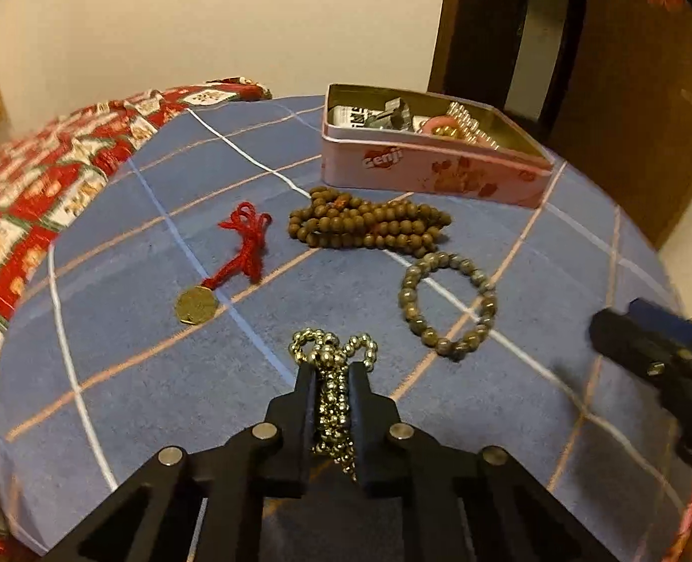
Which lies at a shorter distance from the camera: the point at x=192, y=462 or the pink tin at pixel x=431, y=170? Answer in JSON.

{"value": "point at x=192, y=462"}

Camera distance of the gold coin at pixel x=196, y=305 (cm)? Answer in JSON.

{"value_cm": 14.3}

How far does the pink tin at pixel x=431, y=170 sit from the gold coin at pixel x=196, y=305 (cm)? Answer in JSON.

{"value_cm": 18.2}

